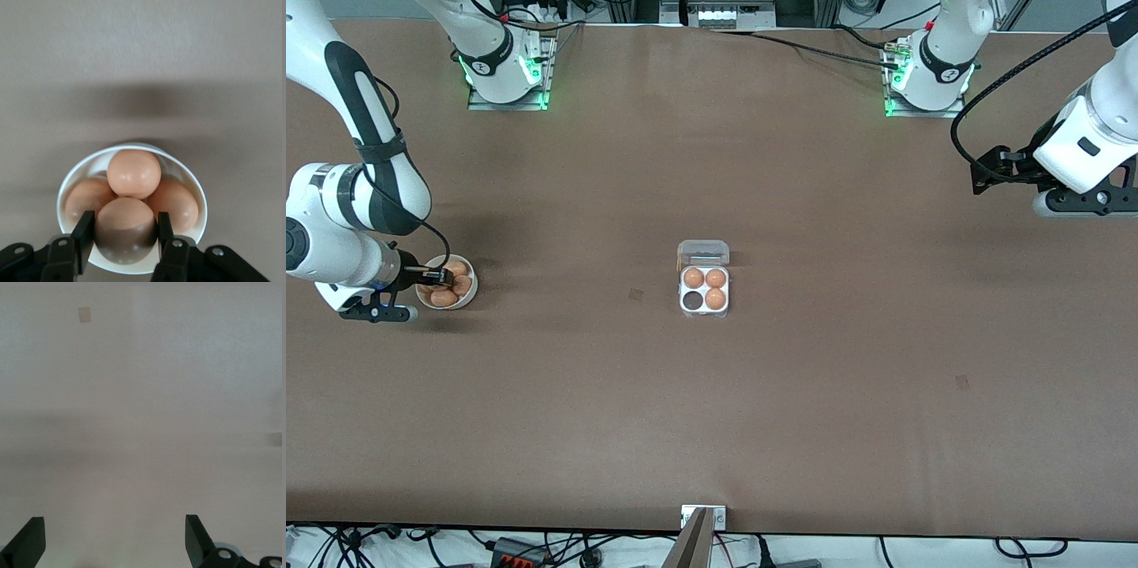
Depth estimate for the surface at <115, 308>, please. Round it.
49 centimeters.
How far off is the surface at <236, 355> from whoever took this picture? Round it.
53 centimeters.
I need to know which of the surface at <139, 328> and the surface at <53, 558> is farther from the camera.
The surface at <53, 558>.
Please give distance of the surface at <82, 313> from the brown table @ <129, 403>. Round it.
21 centimeters.
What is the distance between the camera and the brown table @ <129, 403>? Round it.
54 centimeters.
